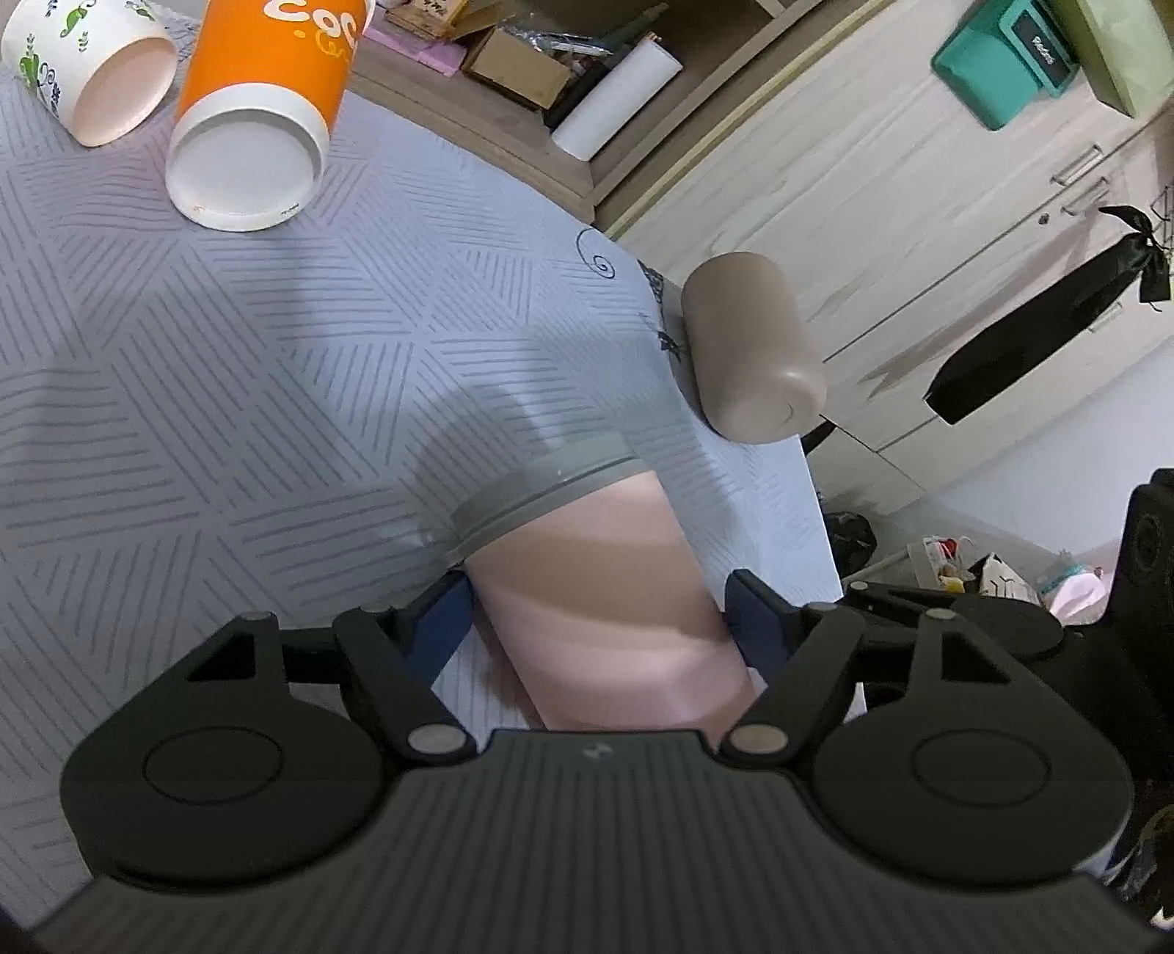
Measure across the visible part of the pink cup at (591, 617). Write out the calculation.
Physical size ≈ 5.8 cm
Edge pixels: (509, 659), (698, 563)
Size in pixels = sqrt((698 - 509)^2 + (659 - 563)^2) = 212 px
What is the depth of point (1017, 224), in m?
0.53
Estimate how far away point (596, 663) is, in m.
0.13
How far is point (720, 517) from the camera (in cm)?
28.1
